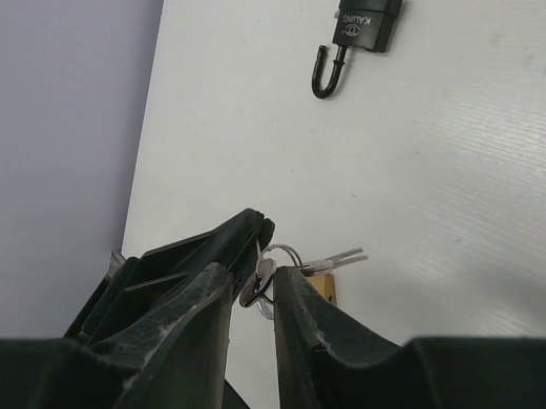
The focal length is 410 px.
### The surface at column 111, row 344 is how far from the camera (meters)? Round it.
0.07

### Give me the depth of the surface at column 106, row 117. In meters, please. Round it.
0.75

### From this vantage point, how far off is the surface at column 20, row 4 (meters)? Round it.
0.61

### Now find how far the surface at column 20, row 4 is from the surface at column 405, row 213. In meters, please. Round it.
0.63

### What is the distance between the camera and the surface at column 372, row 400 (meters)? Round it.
0.04

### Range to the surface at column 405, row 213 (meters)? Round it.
0.36

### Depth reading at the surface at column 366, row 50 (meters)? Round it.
0.38

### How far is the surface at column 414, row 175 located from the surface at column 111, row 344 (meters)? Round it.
0.33

